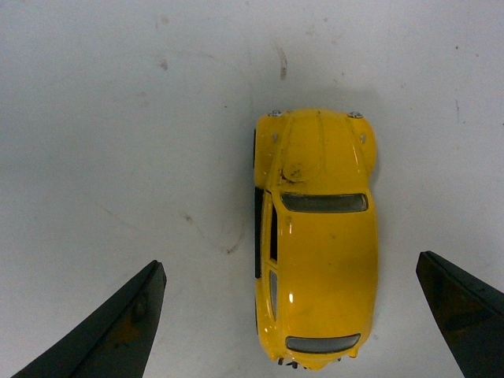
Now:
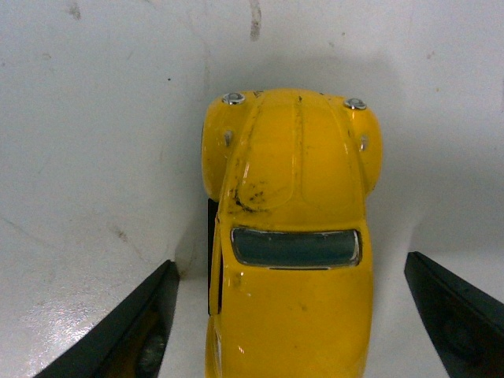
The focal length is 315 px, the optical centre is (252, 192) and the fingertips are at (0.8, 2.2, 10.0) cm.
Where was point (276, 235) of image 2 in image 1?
[310, 197]
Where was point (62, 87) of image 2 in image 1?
[152, 114]
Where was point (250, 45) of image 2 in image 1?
[280, 83]
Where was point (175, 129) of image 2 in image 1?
[229, 141]
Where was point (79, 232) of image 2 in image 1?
[157, 217]
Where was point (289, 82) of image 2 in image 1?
[308, 106]
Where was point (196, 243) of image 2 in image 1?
[244, 224]
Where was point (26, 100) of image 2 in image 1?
[127, 123]
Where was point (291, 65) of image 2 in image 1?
[309, 95]
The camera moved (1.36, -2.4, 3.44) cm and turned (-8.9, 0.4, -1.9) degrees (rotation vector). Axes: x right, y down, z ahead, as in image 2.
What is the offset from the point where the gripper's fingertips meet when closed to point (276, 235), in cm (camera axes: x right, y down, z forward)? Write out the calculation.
Match in image 1: (310, 197)
Lens distortion: small
With the camera's turn undone = (310, 197) rotated by (8.9, -0.4, 1.9) degrees = (309, 150)
Shift in y = 150 - 235 = -85 px
Pixels from centre = 150 - 192 = -42 px
Depth = (focal length * move down - pixels from centre * move ahead) / shift = (315 * (-2.4) - (-42) * 3.44) / (-85) = (-756 - (-144.48)) / (-85) = -611.52 / (-85) = 7.2 cm
Right of the camera = (x - centre x) * depth / focal length = (276 - 252) * 7.2 / 315 = 0.5 cm
Down from the camera = (y - centre y) * depth / focal length = (235 - 192) * 7.2 / 315 = 1.0 cm
From the fingertips = (right, down, depth) - fingertips = (0.5, 1.0, 7.2) - (0.8, 2.2, 10.0) = (-0.3, -1.2, -2.8) cm
Between the fingers? no
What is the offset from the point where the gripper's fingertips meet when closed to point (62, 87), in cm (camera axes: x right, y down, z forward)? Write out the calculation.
Match in image 1: (152, 114)
Lens distortion: small
With the camera's turn undone = (152, 114) rotated by (8.9, -0.4, 1.9) degrees = (148, 56)
Shift in x = 148 - 62 = 86 px
Pixels from centre = 148 - 252 = -104 px
Depth = (focal length * move right - pixels from centre * move ahead) / shift = (315 * 1.36 - (-104) * 3.44) / 86 = (428.4 - (-357.76)) / 86 = 786.16 / 86 = 9.1 cm
Right of the camera = (x - centre x) * depth / focal length = (62 - 252) * 9.1 / 315 = -5.5 cm
Down from the camera = (y - centre y) * depth / focal length = (87 - 192) * 9.1 / 315 = -3.0 cm
From the fingertips = (right, down, depth) - fingertips = (-5.5, -3.0, 9.1) - (0.8, 2.2, 10.0) = (-6.3, -5.2, -0.9) cm
Between the fingers? no
